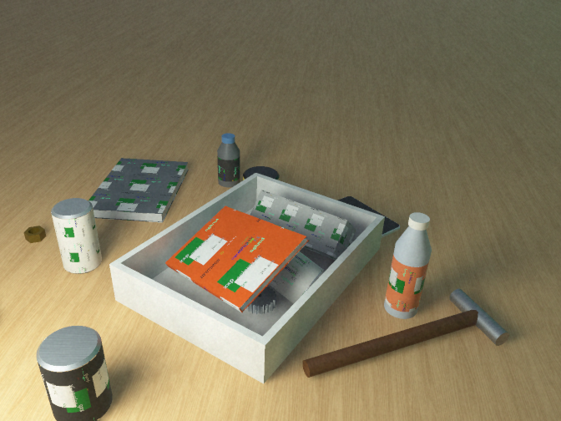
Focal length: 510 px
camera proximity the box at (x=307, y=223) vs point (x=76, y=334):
point (x=76, y=334)
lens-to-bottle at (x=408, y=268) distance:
78.4cm
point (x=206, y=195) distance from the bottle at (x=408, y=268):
53.5cm
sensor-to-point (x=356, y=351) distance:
73.9cm
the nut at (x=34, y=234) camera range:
97.2cm
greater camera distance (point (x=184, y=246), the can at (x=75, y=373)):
point (x=184, y=246)
